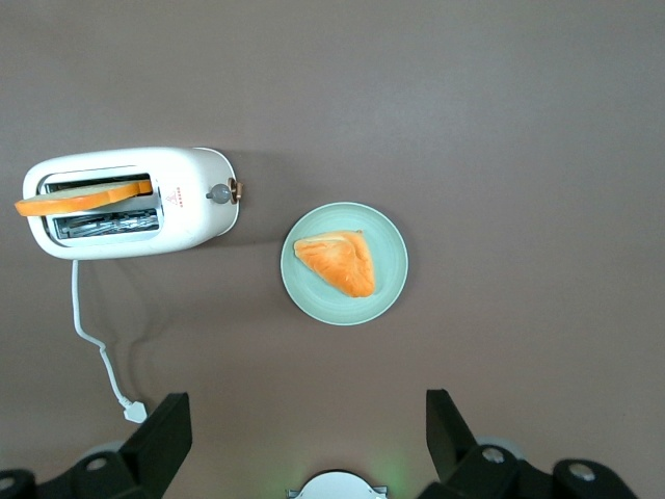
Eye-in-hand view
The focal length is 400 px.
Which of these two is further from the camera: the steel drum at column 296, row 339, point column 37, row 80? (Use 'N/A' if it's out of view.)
N/A
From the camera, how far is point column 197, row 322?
0.676 metres
